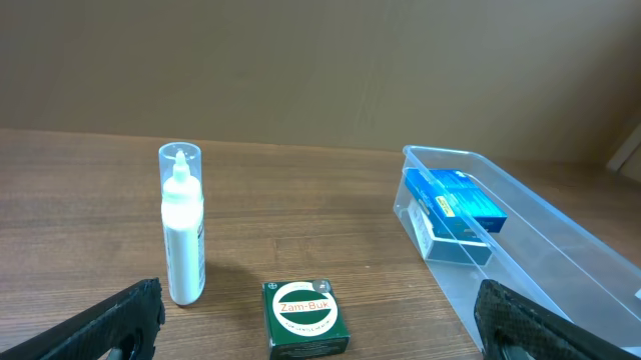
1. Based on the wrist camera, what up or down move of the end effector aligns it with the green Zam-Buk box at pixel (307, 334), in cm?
From the hand camera's perspective, the green Zam-Buk box at pixel (307, 334) is offset from the gripper centerline by 15.0 centimetres down.
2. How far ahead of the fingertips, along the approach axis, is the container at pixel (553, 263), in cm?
The forward offset of the container at pixel (553, 263) from the gripper's fingertips along the gripper's pointing direction is 21.1 centimetres.
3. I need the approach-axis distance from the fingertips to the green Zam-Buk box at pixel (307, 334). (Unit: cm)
The approach-axis offset between the TCP and the green Zam-Buk box at pixel (307, 334) is 10.6 centimetres.
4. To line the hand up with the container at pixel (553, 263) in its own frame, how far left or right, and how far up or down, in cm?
To center the container at pixel (553, 263) on the tool axis, the gripper moves 25.7 centimetres to the right and 16.7 centimetres down.
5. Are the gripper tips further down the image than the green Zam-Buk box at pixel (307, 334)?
No.
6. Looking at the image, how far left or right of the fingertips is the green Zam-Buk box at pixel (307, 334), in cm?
The left/right gap between the gripper fingers and the green Zam-Buk box at pixel (307, 334) measures 1.0 centimetres to the left.
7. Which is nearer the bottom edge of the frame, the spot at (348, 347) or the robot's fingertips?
The spot at (348, 347) is closer to the bottom edge than the robot's fingertips.
